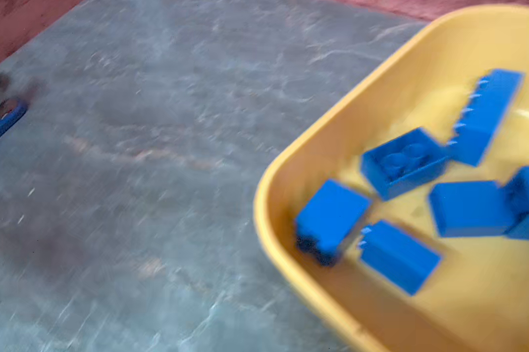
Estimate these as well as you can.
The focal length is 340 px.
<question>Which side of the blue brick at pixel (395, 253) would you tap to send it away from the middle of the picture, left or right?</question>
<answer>left</answer>
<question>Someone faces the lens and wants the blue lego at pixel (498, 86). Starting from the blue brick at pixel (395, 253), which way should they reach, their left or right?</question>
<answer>left</answer>
